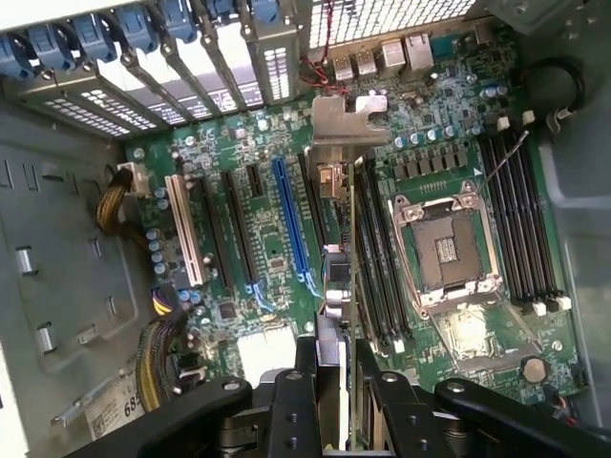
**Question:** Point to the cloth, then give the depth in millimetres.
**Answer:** Cloth not found.

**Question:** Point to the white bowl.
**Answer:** White bowl not visible.

